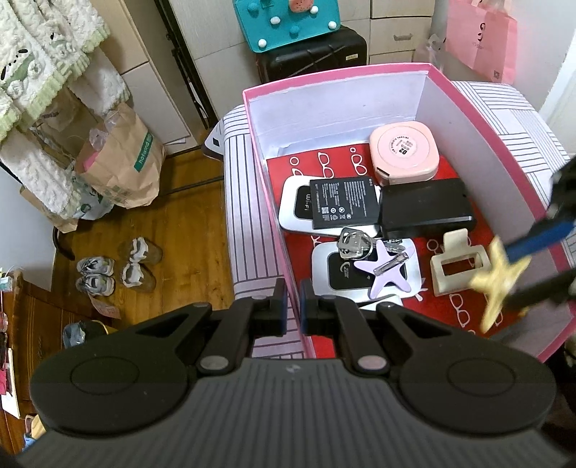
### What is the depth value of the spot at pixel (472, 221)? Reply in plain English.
196 mm or so.

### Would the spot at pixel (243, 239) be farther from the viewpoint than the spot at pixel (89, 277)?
No.

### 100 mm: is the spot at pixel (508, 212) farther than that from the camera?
Yes.

